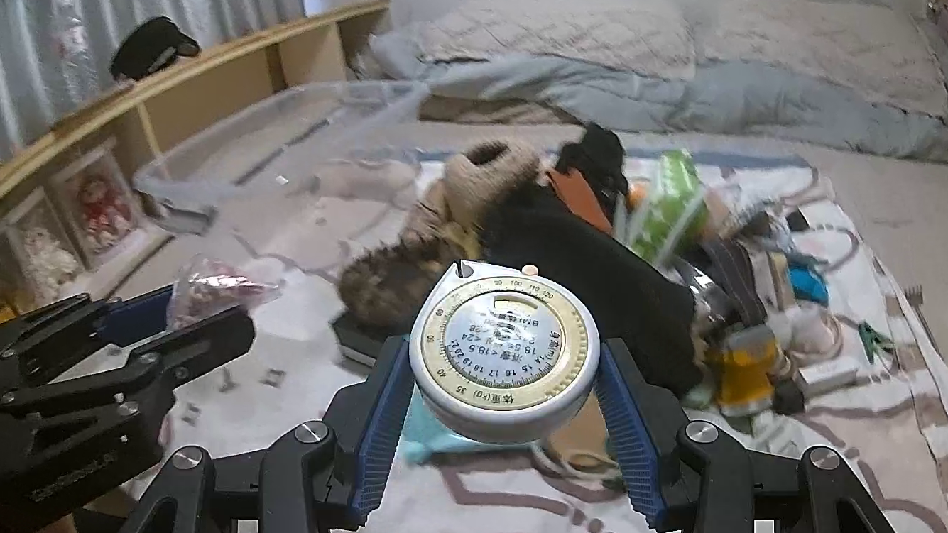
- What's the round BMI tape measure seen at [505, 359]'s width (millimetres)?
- 50 mm or so.
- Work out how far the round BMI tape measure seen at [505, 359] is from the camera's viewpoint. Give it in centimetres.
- Approximately 10.8 cm.
